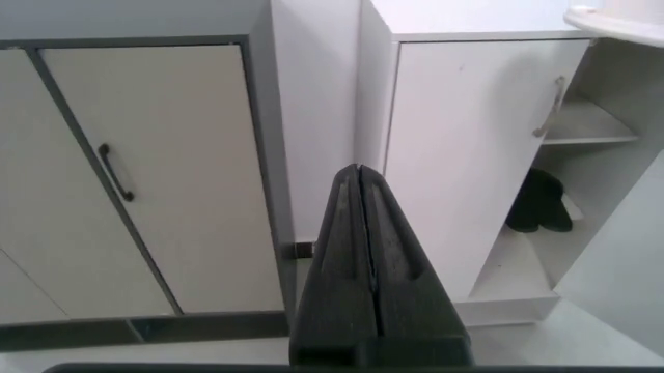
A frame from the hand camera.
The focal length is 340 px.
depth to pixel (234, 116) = 51 centimeters
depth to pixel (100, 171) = 55 centimeters
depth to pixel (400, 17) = 51 centimeters
